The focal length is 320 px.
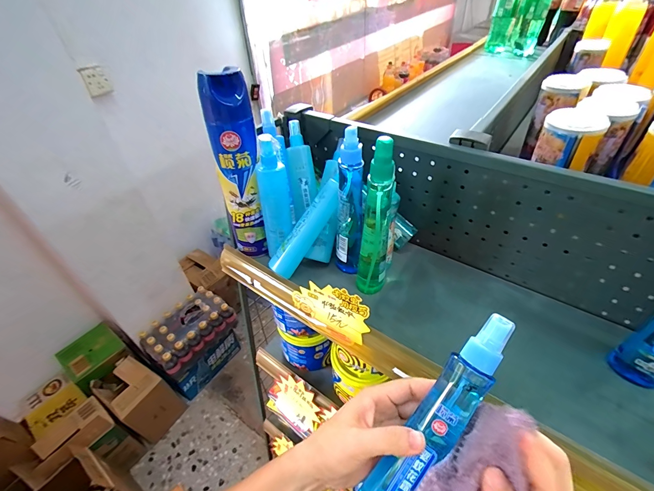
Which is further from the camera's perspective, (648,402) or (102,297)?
(102,297)

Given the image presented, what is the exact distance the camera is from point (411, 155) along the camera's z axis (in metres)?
0.480

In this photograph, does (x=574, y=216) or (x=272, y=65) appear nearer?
(x=574, y=216)

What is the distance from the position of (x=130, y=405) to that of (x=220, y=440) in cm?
41.1

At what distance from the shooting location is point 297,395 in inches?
27.62

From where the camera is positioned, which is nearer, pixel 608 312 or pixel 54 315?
pixel 608 312

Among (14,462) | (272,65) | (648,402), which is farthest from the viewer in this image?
(272,65)

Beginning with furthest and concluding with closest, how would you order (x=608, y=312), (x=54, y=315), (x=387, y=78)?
(x=387, y=78) → (x=54, y=315) → (x=608, y=312)

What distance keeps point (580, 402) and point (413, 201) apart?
33.2cm

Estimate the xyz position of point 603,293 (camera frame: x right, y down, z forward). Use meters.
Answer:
(0.369, 0.064, 0.422)

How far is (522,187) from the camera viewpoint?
1.344ft

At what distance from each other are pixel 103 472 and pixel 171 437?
1.086ft

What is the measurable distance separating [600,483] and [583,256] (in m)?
0.249

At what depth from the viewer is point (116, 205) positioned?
1156 mm

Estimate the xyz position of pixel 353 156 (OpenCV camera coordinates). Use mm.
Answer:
(34, -114, 406)

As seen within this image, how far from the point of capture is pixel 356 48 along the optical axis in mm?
2362

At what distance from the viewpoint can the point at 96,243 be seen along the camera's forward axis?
1176 millimetres

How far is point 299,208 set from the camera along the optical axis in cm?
54.0

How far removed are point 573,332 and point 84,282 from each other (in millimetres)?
1524

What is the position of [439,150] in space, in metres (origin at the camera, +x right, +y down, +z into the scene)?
(0.162, -0.136, 0.454)

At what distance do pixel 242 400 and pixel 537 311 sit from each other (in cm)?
140.0

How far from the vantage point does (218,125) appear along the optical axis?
1.361 feet

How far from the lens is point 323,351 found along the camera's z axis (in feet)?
2.240
